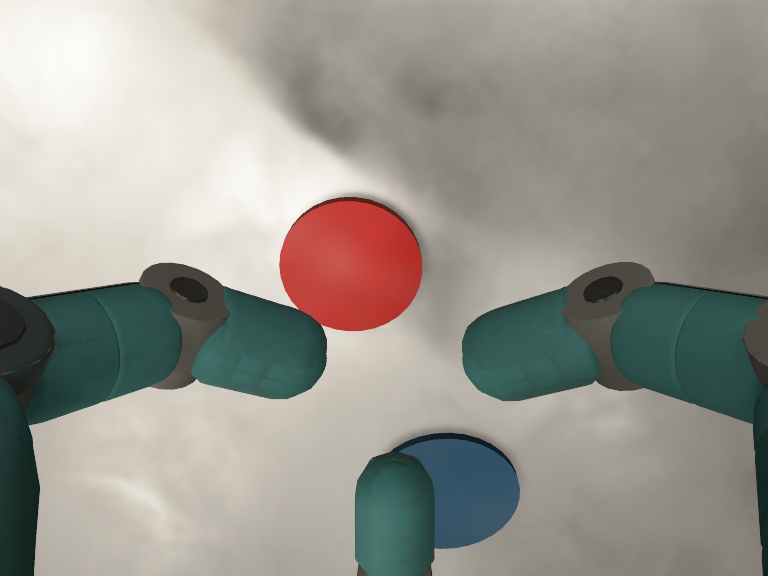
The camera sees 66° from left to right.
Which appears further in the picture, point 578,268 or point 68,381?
point 578,268

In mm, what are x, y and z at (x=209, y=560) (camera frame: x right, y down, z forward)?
(-90, 140, 302)

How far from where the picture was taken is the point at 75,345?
9.7cm

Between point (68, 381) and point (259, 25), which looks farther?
point (259, 25)

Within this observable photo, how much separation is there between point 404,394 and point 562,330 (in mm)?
140

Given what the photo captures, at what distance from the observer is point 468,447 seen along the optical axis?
0.857 ft

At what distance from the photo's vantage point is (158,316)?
0.367 ft

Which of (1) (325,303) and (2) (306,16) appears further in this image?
(1) (325,303)

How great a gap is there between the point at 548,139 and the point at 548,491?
167 millimetres

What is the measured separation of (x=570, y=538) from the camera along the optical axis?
0.957 ft

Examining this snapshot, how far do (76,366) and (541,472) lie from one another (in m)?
0.227

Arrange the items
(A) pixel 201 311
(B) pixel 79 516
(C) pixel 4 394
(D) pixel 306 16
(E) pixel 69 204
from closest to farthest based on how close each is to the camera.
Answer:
(C) pixel 4 394
(A) pixel 201 311
(D) pixel 306 16
(E) pixel 69 204
(B) pixel 79 516

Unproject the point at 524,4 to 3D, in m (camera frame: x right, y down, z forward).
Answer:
(0.044, -0.089, 0.185)

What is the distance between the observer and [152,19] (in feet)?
0.618

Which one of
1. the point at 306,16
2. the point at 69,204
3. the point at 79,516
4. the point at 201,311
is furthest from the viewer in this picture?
the point at 79,516

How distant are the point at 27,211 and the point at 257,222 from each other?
0.085 meters

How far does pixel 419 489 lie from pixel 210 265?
123 millimetres

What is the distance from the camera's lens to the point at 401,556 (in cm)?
15.2

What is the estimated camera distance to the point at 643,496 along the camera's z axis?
278 millimetres

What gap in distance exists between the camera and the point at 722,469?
0.887ft

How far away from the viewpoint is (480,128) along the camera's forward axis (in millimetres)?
202

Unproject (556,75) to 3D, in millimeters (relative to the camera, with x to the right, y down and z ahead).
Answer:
(57, -70, 194)
